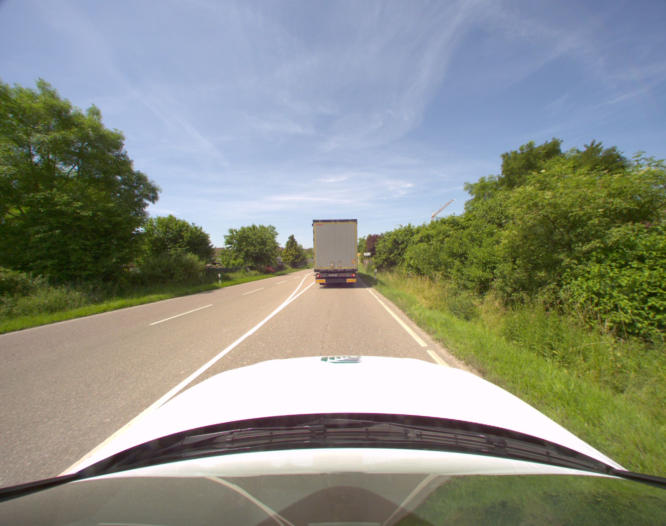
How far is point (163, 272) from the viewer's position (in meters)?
17.0

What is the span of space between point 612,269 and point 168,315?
37.2 ft

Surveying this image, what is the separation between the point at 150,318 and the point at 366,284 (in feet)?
39.2

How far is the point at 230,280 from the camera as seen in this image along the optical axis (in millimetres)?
23306

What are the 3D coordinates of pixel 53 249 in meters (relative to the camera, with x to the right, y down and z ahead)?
(-13.07, -0.53, 11.46)

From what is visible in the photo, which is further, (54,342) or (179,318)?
(179,318)

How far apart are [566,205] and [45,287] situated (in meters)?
18.0

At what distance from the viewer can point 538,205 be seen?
5.82 metres

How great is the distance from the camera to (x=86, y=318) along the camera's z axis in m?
8.22

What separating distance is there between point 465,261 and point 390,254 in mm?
11440

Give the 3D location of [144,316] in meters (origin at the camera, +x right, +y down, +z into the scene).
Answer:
(-6.01, 1.69, 7.74)

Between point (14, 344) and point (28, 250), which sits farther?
point (28, 250)

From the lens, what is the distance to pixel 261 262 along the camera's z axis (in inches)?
1279

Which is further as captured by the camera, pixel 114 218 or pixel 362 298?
pixel 114 218

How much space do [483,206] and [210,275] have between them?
21.1 m

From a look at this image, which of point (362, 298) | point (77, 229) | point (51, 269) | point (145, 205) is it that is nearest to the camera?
point (362, 298)

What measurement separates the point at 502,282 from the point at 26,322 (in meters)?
14.5

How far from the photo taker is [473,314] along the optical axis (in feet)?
25.4

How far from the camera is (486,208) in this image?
39.4 ft

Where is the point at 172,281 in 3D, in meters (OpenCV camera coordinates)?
(-10.91, 1.27, 16.44)

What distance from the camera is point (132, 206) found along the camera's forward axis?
1537cm

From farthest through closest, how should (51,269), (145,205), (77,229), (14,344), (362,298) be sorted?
(145,205) > (77,229) > (51,269) > (362,298) > (14,344)

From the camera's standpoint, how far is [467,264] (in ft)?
32.6
